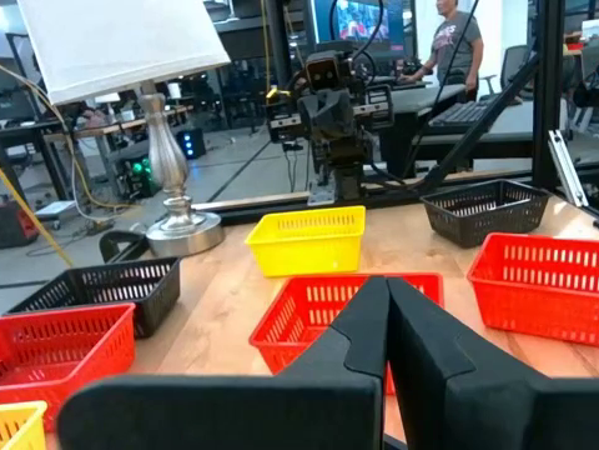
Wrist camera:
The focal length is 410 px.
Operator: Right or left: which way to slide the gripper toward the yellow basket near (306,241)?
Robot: Left.
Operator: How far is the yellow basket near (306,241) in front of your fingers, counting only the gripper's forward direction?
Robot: 14.6 inches.
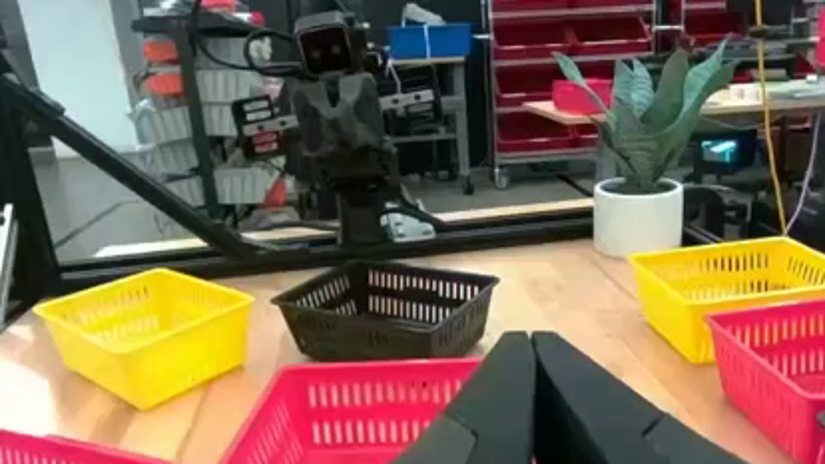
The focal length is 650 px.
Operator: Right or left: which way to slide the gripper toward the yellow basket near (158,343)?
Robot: Left.
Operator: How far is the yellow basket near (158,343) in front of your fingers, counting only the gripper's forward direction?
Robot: 11.9 inches.
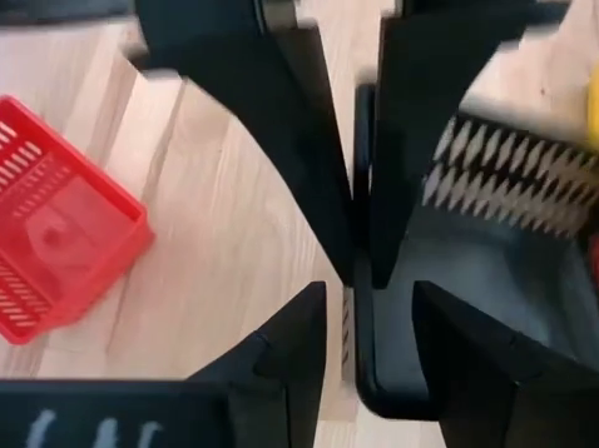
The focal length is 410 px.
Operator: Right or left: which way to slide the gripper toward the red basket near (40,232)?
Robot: Left.
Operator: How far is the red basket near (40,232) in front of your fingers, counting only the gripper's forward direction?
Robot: 8.0 inches.
